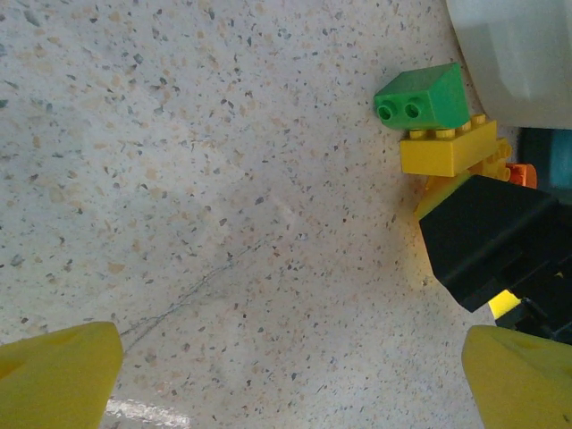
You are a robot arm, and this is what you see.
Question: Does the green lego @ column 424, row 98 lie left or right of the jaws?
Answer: right

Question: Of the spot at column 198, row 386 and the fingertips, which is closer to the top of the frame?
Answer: the fingertips

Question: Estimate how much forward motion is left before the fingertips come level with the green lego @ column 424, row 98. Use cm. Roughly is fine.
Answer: 10

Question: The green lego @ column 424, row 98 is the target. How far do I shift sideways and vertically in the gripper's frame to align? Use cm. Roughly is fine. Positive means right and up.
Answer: 6, 5

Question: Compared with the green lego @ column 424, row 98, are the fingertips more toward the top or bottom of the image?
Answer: bottom

